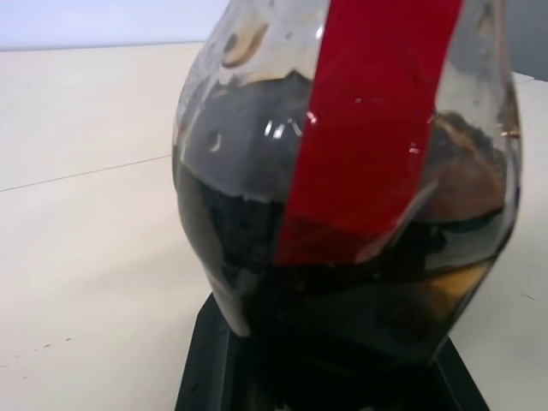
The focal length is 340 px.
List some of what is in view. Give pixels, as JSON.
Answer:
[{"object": "bottle", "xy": [342, 196]}]

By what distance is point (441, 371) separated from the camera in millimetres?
63

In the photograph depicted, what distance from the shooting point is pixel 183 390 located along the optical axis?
0.059 m
